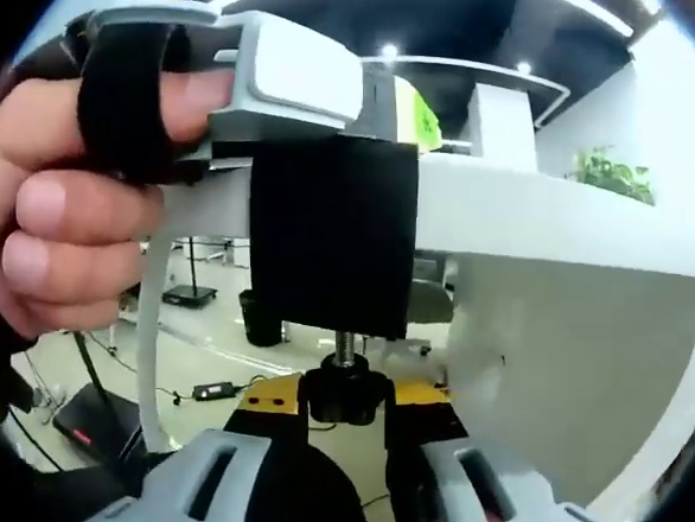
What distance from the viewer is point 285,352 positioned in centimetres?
133.9

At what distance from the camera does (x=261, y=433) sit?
0.194 feet

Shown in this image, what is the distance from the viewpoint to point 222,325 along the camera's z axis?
5.202 feet

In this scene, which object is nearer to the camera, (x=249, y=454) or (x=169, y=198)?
(x=249, y=454)

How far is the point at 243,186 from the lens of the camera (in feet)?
0.238

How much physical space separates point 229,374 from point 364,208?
129.0cm

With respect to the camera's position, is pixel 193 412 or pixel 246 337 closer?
pixel 193 412

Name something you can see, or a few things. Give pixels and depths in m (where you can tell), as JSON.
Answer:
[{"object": "plant", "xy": [613, 174]}, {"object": "black clamp", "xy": [333, 237], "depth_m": 0.068}, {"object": "black knob", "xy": [344, 390], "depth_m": 0.092}]

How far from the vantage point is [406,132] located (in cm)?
7.5

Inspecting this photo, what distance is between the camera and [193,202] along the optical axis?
0.078m

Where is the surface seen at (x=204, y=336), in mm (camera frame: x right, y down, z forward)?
(-936, 498, 1397)

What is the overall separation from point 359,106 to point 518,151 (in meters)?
3.398

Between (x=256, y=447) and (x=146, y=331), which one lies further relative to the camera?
(x=146, y=331)

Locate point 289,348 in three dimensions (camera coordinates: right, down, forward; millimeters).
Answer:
(-340, 516, 1390)

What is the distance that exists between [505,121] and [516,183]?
3.470 m

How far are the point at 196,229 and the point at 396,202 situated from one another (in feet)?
0.233

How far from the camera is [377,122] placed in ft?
0.220

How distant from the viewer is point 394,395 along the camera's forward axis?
85mm
